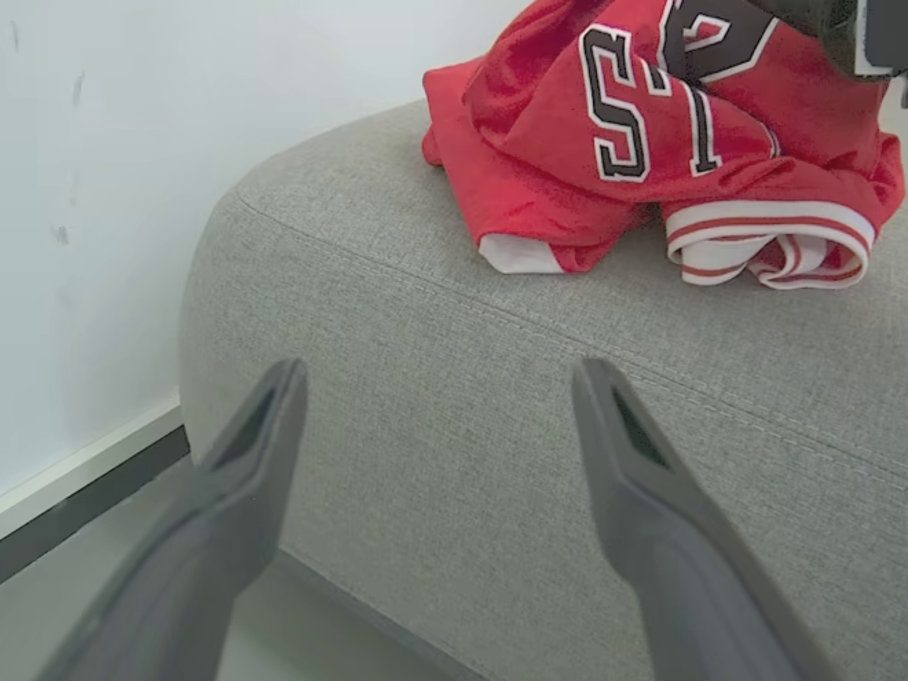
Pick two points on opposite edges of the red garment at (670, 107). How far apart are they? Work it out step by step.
Actual size: about 21.6 cm
Opposite edges: (427, 93), (876, 120)
Size in the image = sqrt((876 - 427)^2 + (120 - 93)^2) = 450 px
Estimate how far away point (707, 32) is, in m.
0.280
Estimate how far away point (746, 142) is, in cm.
28.0
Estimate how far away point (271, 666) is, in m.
0.474
